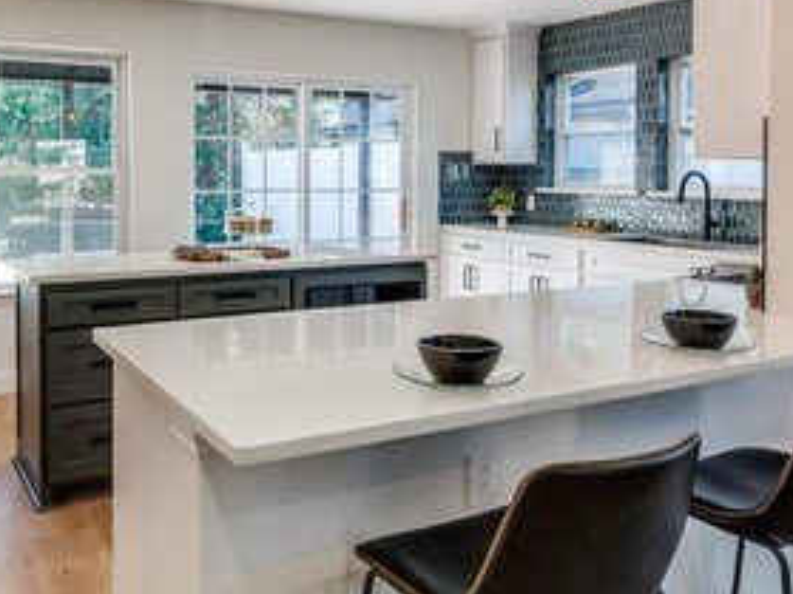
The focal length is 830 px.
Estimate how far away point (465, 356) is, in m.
1.55
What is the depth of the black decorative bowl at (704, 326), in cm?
188.2
